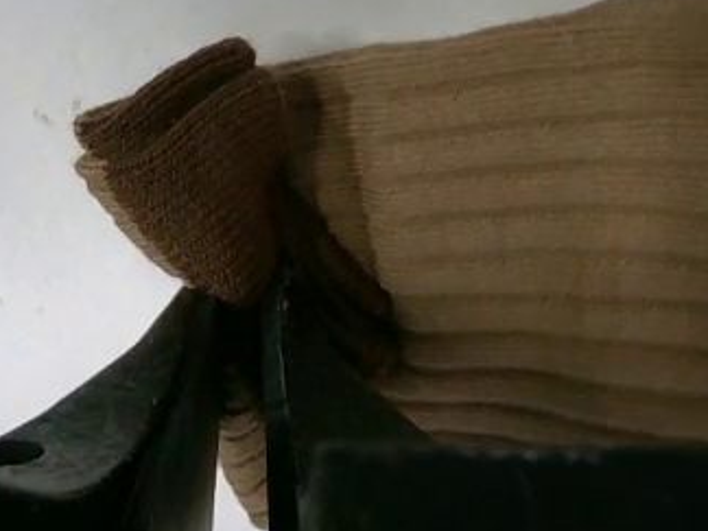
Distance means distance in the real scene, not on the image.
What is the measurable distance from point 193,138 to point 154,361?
3.7cm

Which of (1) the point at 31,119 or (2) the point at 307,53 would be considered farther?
(1) the point at 31,119

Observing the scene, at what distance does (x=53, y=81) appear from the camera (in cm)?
18.4

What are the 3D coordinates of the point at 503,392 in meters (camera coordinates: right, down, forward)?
(0.022, 0.019, 0.135)

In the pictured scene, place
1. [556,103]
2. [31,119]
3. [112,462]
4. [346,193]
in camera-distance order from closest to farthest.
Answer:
1. [112,462]
2. [556,103]
3. [346,193]
4. [31,119]

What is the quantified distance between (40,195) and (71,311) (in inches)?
1.29

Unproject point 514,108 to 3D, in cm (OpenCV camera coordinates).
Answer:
(2.2, -2.1, 11.8)

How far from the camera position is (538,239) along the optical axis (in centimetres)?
12.2

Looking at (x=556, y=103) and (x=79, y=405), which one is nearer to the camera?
(x=79, y=405)

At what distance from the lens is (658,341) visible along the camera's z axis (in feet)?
0.389

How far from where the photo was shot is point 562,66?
11.3 centimetres

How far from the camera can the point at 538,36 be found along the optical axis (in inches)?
4.52

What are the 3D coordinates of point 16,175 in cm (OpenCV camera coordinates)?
(-8.5, -2.2, 21.0)

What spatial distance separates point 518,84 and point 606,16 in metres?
0.014

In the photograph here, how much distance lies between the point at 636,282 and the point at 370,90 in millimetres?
47

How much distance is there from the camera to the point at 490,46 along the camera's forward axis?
4.68 inches

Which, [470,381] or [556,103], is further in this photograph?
[470,381]

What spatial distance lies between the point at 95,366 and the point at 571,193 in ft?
0.492

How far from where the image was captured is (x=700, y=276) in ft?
0.366

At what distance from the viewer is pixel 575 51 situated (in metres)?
0.111

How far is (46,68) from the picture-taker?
184 millimetres

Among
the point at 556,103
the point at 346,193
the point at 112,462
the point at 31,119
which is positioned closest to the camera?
the point at 112,462
